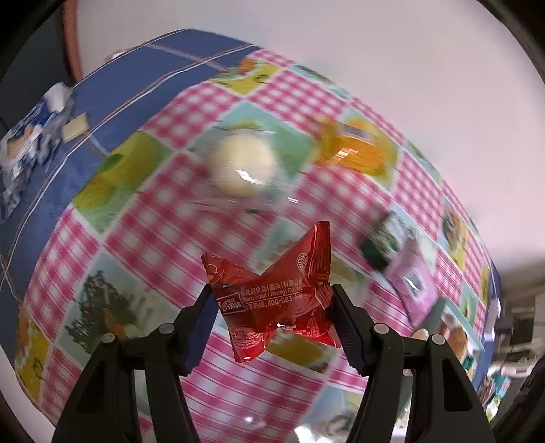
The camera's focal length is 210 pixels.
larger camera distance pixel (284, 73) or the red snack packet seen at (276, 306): pixel (284, 73)
